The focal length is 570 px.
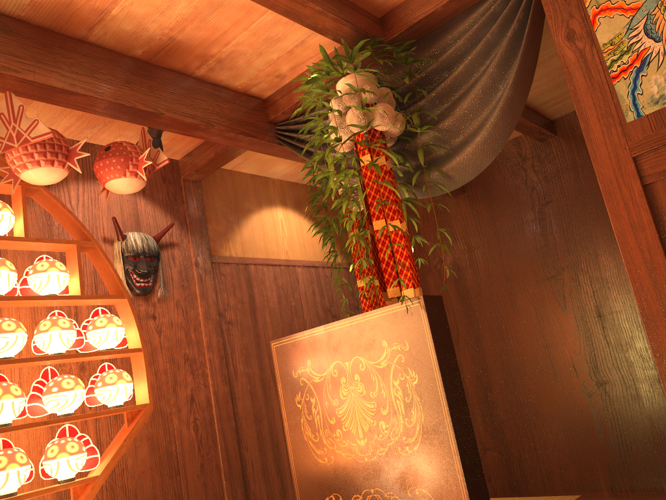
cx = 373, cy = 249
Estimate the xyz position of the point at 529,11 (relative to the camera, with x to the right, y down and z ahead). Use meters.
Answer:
(0.60, -0.92, 2.21)

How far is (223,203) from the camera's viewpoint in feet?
12.1

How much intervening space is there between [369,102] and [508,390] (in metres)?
2.70

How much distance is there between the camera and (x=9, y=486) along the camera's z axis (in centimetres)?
184

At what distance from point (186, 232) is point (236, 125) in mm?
883

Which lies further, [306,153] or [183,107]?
[306,153]

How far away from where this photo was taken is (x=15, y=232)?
2.16m

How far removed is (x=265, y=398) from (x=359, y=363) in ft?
4.75

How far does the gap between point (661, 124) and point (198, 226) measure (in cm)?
259

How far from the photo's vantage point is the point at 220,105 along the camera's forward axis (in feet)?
9.17

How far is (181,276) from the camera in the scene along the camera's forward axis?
3.29 meters

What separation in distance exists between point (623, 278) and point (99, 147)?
3299 millimetres

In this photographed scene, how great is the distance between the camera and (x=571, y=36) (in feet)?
6.61

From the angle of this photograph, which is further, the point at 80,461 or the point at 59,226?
the point at 59,226

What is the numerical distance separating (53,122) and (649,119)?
2.67 m

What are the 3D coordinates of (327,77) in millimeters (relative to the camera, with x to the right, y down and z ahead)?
(-189, -712, 2379)

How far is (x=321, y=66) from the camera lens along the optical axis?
2415 mm

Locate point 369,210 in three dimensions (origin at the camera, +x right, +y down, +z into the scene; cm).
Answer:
(-1, -17, 242)

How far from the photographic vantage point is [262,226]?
3890mm

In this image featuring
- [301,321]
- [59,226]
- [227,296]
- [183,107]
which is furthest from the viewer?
[301,321]

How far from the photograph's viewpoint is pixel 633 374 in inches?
147

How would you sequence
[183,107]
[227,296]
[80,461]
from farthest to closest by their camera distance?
1. [227,296]
2. [183,107]
3. [80,461]

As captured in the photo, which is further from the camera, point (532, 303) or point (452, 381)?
point (532, 303)
